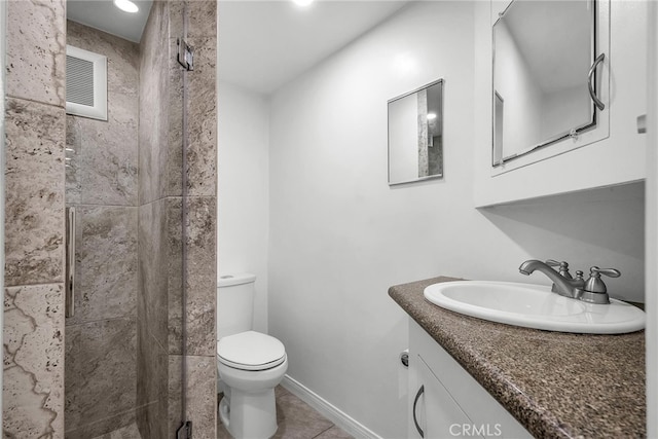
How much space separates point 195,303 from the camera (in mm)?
1082

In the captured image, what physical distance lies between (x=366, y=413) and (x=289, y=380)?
0.78 metres

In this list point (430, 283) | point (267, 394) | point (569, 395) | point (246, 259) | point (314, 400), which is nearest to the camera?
point (569, 395)

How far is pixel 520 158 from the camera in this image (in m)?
1.01

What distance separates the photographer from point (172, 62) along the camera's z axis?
40.5 inches

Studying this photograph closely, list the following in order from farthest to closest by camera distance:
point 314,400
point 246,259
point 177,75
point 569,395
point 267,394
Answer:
point 246,259 → point 314,400 → point 267,394 → point 177,75 → point 569,395

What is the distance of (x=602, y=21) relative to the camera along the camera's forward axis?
71 cm

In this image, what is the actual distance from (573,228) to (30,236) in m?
1.63

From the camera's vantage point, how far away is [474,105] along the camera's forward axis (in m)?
1.31

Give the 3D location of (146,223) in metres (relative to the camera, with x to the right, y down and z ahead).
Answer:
(-0.60, 0.01, 0.96)

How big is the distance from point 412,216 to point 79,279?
1389 mm

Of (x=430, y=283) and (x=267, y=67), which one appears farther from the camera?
(x=267, y=67)

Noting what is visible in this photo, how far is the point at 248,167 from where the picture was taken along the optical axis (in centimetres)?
252

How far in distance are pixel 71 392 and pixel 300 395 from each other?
1.73 meters

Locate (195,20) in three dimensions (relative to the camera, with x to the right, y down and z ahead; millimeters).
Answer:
(-494, -740, 1097)

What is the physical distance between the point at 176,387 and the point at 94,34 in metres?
1.14

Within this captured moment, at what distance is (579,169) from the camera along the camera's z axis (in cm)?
78

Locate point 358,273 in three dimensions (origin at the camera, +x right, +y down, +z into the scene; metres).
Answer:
(0.18, 0.34, 1.86)

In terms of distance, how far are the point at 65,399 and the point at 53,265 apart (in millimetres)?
347

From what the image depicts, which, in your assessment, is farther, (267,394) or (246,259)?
(246,259)

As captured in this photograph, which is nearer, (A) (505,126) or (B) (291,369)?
(A) (505,126)

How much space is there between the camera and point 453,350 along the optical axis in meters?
0.60

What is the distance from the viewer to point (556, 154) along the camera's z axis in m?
0.86
